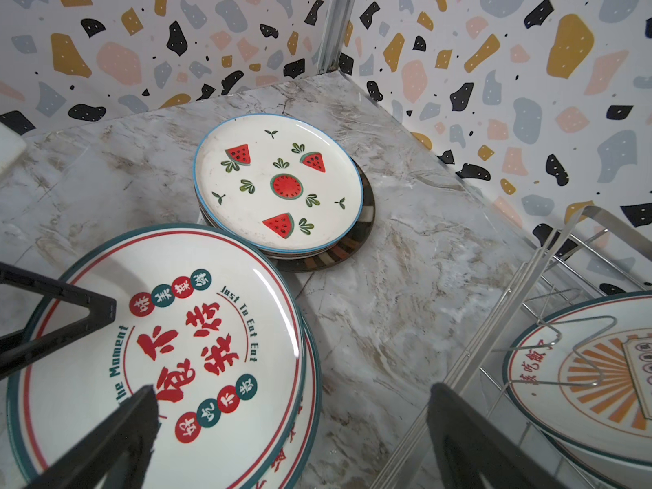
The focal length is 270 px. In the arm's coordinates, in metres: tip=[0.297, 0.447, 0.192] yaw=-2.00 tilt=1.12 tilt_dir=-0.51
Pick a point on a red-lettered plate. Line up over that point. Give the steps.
Red-lettered plate: pixel (170, 363)
Where the gripper would land: (265, 433)
Gap right in the image ≈ -0.079 m
Gap up in the image ≈ 0.043 m
Image right, in the arm's axes = (cos(yaw), sin(yaw)) = (cos(-2.00), sin(-2.00)) = (-0.416, -0.909)
Image up, in the arm's axes = (-sin(yaw), cos(yaw)) = (0.909, -0.416)
Move = gap right * image right + gap up * image up = -0.079 * (-0.416, -0.909) + 0.043 * (0.909, -0.416) = (0.072, 0.054) m
New position = tip + move = (0.297, 0.447) + (0.072, 0.054) = (0.369, 0.501) m
Length of the move = sqrt(0.072^2 + 0.054^2) = 0.090 m
Lined up before the move (within 0.02 m)? 0.090 >= 0.02, so no
